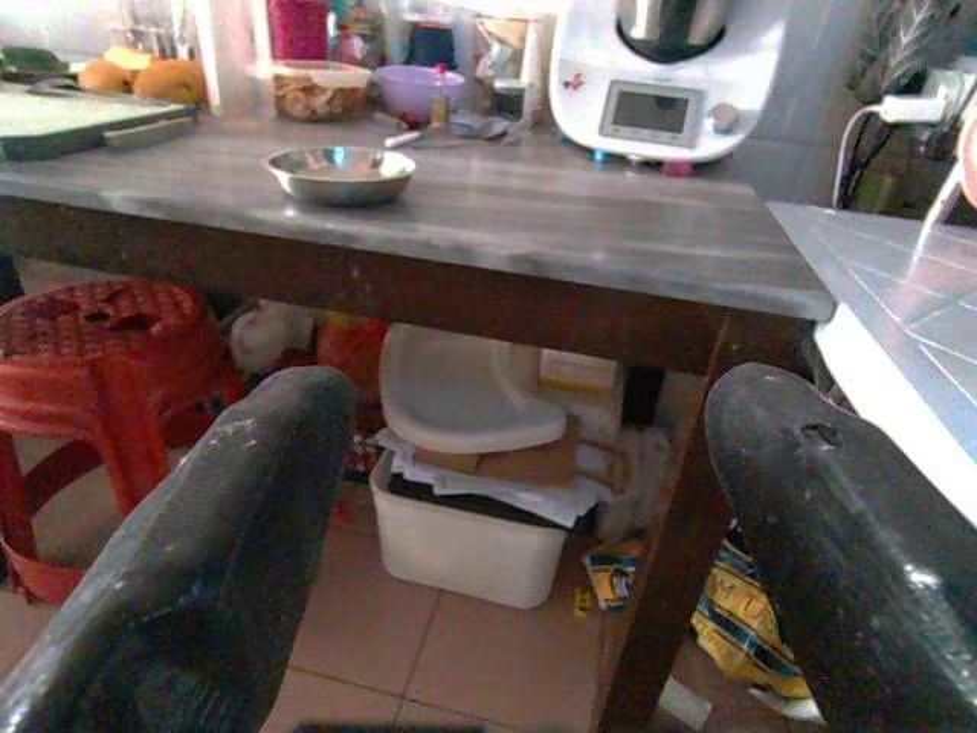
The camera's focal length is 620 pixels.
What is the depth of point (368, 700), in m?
0.855
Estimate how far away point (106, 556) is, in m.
0.059
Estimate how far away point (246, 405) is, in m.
0.079
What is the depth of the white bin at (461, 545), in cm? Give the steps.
Real size ~ 29.9 cm
Edge pixels: (375, 506), (552, 586)
Size in pixels = sqrt((552 - 375)**2 + (586 - 506)**2) = 194 px
Depth = focal length * real size / size in pixels = 620 * 29.9 / 194 = 95.6 cm
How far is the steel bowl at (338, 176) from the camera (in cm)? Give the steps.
Real size ~ 10.9 cm
Edge pixels: (275, 176), (409, 176)
Size in pixels = 409 - 275 = 134 px
Depth = focal length * real size / size in pixels = 620 * 10.9 / 134 = 50.4 cm
